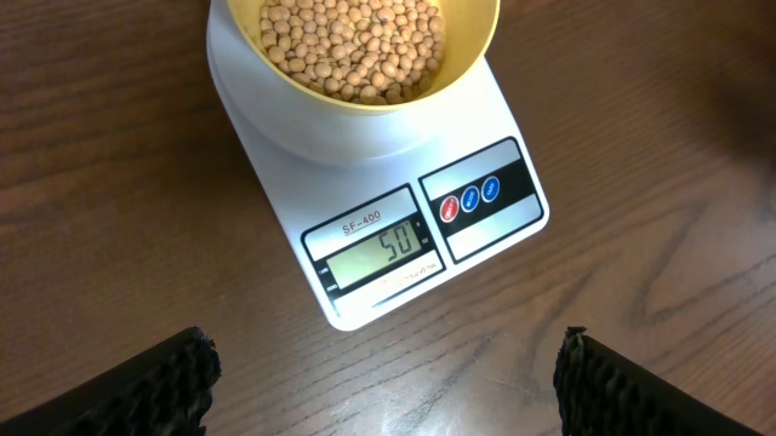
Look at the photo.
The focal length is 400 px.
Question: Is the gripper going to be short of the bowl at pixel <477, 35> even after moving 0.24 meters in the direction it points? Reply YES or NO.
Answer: NO

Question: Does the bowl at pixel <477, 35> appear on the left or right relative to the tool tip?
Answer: right

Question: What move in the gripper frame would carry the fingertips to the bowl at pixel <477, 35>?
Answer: right by 0.041 meters, up by 0.068 meters and forward by 0.136 meters

